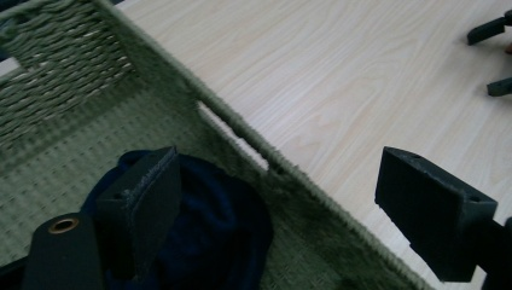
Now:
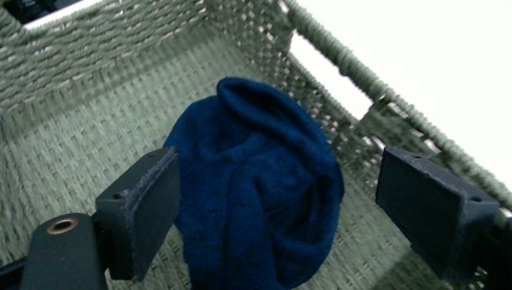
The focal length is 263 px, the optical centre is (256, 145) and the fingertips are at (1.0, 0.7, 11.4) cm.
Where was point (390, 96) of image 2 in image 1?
[276, 158]
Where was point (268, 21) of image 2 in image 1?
[173, 85]
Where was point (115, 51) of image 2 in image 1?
[34, 116]
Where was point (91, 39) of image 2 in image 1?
[3, 109]
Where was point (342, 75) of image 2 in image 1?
[238, 137]
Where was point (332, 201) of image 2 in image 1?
[251, 254]
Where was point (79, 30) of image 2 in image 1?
out of view
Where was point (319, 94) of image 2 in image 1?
[231, 148]
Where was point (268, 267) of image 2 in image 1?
out of view
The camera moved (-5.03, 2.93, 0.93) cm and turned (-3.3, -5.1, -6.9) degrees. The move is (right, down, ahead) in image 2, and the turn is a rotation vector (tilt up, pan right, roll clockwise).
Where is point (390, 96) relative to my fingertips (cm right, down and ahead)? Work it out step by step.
Match in image 1: (276, 158)
Lens distortion: small
Corrected for the turn = (276, 158) rotated by (3.3, 5.1, 6.9) degrees = (299, 147)
Parallax in x = 299 - 390 = -91 px
Pixels from centre = 299 - 256 = 43 px
Depth = (focal length · move right - pixels from centre · move ahead) / parallax = (263 · (-5.03) - 43 · 0.93) / (-91) = (-1322.89 - 39.99) / (-91) = -1362.88 / (-91) = 15.0 cm
Right of the camera = (x - centre x) · depth / focal length = (390 - 256) · 15.0 / 263 = 7.6 cm
Down from the camera = (y - centre y) · depth / focal length = (96 - 145) · 15.0 / 263 = -2.8 cm
Offset = (right, down, depth) - fingertips = (7.6, -2.8, 15.0) - (1.0, 0.7, 11.4) = (6.6, -3.5, 3.6) cm
Would the fingertips close on that exact spot? no
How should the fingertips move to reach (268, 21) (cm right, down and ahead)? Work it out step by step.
Match in image 1: (173, 85)
Lens distortion: small
Corrected for the turn = (173, 85) rotated by (3.3, 5.1, 6.9) degrees = (206, 62)
Parallax in x = 206 - 268 = -62 px
Pixels from centre = 206 - 256 = -50 px
Depth = (focal length · move right - pixels from centre · move ahead) / parallax = (263 · (-5.03) - (-50) · 0.93) / (-62) = (-1322.89 - (-46.5)) / (-62) = -1276.39 / (-62) = 20.6 cm
Right of the camera = (x - centre x) · depth / focal length = (268 - 256) · 20.6 / 263 = 0.9 cm
Down from the camera = (y - centre y) · depth / focal length = (21 - 145) · 20.6 / 263 = -9.7 cm
Offset = (right, down, depth) - fingertips = (0.9, -9.7, 20.6) - (1.0, 0.7, 11.4) = (-0.1, -10.4, 9.2) cm
Would the fingertips close on that exact spot? no
